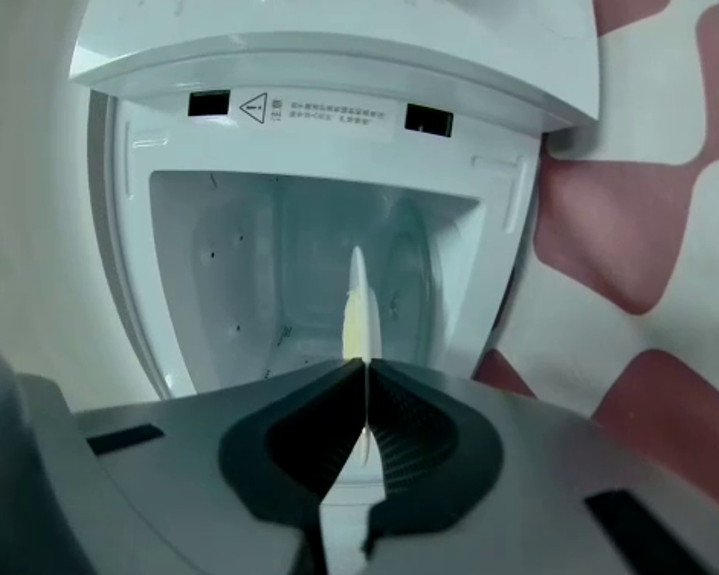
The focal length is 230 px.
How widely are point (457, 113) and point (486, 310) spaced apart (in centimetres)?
11.1

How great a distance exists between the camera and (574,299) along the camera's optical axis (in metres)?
0.093

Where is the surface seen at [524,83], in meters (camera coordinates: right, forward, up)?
(0.057, 0.049, 0.068)

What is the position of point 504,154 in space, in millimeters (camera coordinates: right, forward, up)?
(72, 89, 64)

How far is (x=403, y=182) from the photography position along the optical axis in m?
0.095

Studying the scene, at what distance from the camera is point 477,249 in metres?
0.113

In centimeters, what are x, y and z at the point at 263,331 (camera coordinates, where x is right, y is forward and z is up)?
(-14.8, 34.8, -7.1)

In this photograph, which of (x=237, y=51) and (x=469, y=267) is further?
(x=469, y=267)

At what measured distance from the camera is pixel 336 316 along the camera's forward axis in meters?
0.433

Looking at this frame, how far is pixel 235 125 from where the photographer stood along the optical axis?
3.17 inches

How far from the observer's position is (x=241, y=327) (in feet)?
0.937

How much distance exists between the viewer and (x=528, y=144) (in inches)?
3.40

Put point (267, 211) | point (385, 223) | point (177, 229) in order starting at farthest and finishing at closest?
point (385, 223) > point (267, 211) > point (177, 229)

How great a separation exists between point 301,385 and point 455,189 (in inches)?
4.21

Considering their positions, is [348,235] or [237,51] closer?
[237,51]

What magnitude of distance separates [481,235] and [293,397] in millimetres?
112

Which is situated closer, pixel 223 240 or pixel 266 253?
pixel 223 240

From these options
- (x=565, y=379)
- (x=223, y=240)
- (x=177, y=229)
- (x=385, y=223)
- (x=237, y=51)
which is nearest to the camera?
(x=237, y=51)

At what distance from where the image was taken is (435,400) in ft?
0.241

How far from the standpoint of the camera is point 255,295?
13.05 inches

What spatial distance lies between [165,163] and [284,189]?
0.814ft

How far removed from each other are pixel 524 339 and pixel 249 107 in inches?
7.81

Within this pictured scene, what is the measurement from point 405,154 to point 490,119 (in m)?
0.046
